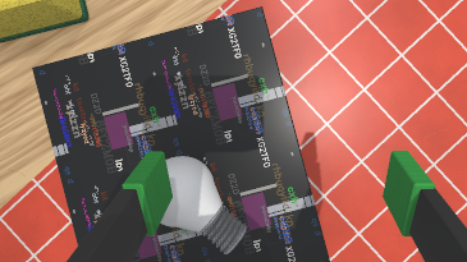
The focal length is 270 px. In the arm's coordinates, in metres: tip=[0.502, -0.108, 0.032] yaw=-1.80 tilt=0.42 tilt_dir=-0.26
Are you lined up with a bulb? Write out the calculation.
Bulb: at (200, 205)
Where the gripper would land: (275, 150)
Error right in the image ≈ -0.034 m
Error up in the image ≈ -0.020 m
Image right, in the arm's axes = (cos(yaw), sin(yaw)) = (cos(-1.80), sin(-1.80)) = (-0.227, -0.974)
Image up, in the arm's axes = (-sin(yaw), cos(yaw)) = (0.974, -0.227)
Move = error right × image right + error up × image up = -0.034 × (-0.227, -0.974) + (-0.020) × (0.974, -0.227) = (-0.012, 0.038) m
Target = tip + move = (0.502, -0.108) + (-0.012, 0.038) = (0.490, -0.070) m
Length of the move = √((-0.012)² + 0.038²) = 0.040 m
Lined up (within 0.02 m)? 0.040 ≥ 0.02, so no
